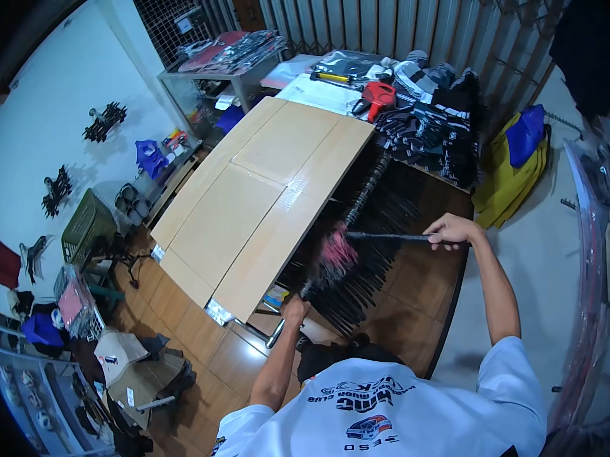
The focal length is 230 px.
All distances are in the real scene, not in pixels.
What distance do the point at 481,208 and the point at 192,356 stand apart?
7.334 ft

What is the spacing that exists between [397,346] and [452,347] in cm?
37.8

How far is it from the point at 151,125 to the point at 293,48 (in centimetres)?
161.7

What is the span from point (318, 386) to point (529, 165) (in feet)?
3.94

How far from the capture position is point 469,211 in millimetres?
2120

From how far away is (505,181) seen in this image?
881mm

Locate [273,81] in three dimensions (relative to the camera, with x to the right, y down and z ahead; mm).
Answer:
(-191, -823, 1121)

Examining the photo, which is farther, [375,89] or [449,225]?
[375,89]

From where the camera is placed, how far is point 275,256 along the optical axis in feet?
2.00

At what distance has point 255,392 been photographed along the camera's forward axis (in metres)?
0.40

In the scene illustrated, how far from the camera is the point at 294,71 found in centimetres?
114.0

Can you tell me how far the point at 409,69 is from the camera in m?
0.70

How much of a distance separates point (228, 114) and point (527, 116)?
176.8 centimetres

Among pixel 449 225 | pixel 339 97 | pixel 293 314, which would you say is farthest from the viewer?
pixel 339 97

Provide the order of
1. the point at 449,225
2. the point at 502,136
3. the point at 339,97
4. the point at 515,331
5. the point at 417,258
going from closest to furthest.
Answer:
1. the point at 515,331
2. the point at 449,225
3. the point at 339,97
4. the point at 502,136
5. the point at 417,258

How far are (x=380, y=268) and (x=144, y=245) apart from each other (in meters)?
2.22

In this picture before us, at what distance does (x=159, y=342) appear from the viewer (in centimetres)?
151.9

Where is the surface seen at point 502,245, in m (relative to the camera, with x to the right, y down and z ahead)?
(1.078, 0.089, 0.945)

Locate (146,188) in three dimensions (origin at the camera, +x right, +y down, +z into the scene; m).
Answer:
(-1.476, -0.371, 1.783)

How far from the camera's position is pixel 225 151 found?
0.80m

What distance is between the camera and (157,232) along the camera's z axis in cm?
72.0

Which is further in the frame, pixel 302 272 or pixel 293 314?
pixel 302 272

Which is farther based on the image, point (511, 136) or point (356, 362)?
point (511, 136)
